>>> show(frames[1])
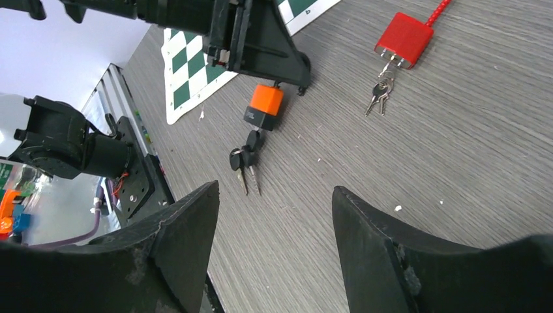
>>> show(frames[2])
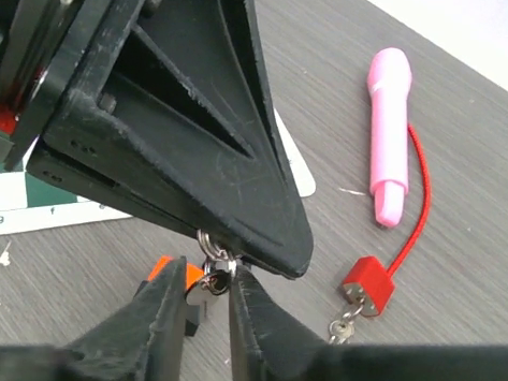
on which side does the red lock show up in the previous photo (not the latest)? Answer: right
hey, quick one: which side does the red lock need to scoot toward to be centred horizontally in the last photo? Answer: left
